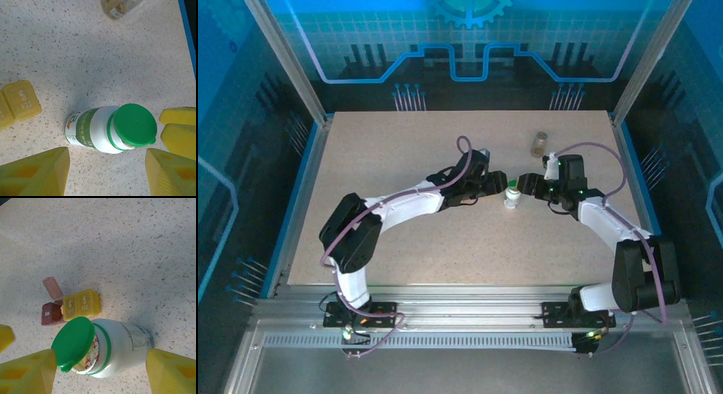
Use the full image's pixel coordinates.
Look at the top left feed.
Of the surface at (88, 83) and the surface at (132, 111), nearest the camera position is the surface at (132, 111).
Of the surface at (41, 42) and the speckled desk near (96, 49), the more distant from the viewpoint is the speckled desk near (96, 49).
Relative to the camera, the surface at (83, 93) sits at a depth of 0.245 meters.
